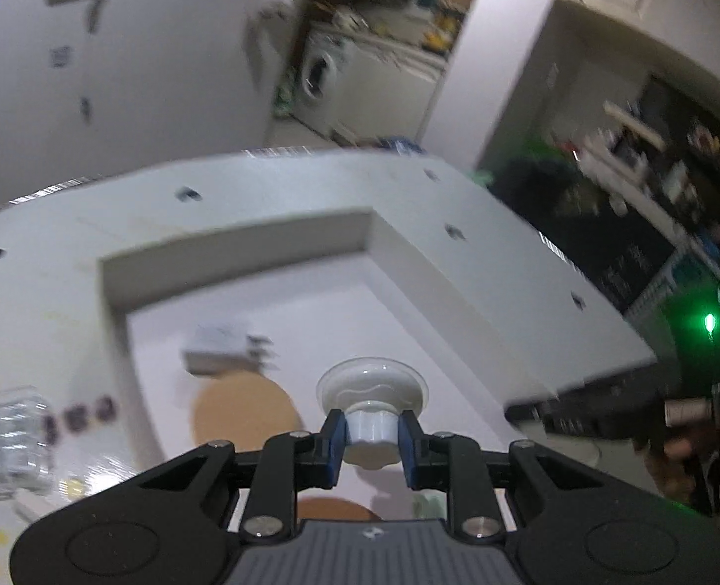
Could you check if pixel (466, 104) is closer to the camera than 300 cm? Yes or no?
yes
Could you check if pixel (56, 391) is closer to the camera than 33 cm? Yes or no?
yes
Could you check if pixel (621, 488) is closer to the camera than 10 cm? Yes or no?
yes
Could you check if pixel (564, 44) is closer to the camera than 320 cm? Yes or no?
yes
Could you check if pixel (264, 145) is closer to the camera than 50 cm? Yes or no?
no
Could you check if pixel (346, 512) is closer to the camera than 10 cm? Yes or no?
no
